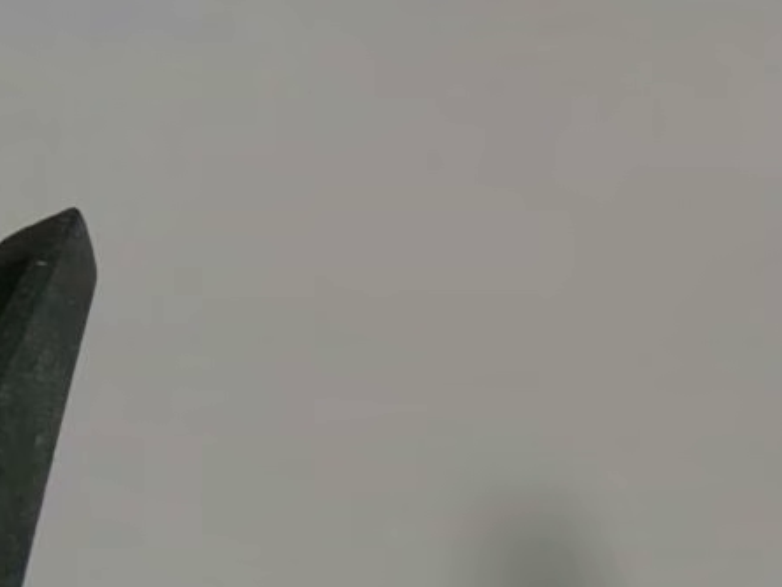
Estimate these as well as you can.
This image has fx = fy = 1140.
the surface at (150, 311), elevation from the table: 0.000 m
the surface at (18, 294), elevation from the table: 0.109 m
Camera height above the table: 0.183 m
